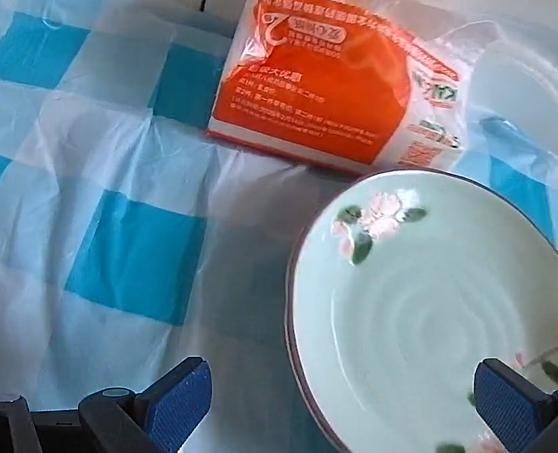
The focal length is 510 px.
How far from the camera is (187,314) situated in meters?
0.221

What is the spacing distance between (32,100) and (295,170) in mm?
161

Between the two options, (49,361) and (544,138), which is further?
(544,138)

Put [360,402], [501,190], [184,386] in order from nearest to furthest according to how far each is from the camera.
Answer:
1. [184,386]
2. [360,402]
3. [501,190]

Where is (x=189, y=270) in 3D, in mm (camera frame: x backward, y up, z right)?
(-235, -20, -42)

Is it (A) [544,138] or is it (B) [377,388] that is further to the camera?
(A) [544,138]

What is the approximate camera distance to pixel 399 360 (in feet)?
0.720

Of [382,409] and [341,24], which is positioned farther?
[341,24]

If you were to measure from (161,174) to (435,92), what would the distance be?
0.498 feet

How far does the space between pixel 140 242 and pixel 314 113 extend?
10.8cm

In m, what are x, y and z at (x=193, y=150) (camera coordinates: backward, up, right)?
(-0.275, 0.042, -0.047)

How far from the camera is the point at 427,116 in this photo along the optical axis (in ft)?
0.841

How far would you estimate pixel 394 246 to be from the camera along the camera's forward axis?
0.247 m

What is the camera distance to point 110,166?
24.9cm

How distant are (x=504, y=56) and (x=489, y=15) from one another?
0.040 meters

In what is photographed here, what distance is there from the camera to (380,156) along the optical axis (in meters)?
0.275

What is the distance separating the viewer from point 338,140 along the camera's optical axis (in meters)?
0.270

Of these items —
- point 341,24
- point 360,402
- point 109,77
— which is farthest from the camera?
point 109,77

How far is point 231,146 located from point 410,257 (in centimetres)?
11.7

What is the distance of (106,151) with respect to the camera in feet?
0.829

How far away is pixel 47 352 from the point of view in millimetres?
181

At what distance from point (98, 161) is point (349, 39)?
5.55 inches

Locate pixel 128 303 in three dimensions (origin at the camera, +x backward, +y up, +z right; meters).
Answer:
(-0.213, -0.033, -0.066)
